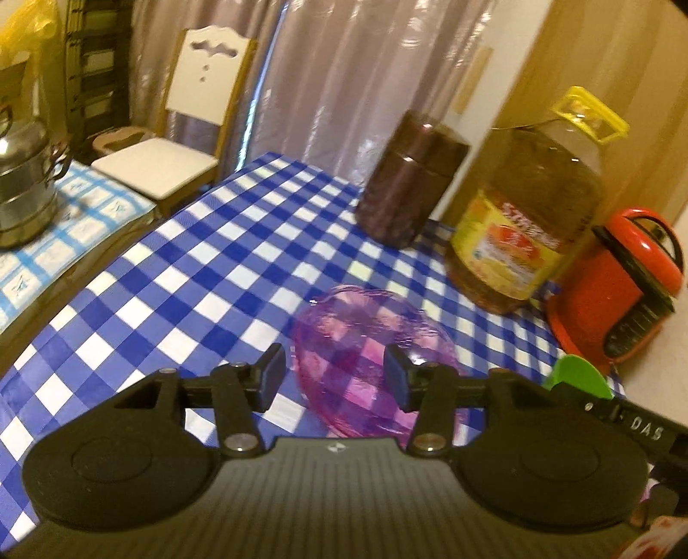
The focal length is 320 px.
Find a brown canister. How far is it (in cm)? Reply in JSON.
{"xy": [409, 181], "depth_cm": 43.8}
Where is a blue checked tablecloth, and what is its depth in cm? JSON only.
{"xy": [207, 275], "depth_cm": 32.7}
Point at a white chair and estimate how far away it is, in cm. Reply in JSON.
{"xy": [189, 108], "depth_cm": 114.1}
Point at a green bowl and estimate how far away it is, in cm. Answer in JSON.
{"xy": [576, 374], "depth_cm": 32.4}
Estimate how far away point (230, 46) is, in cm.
98.7
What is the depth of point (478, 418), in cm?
30.7
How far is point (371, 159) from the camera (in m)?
1.43
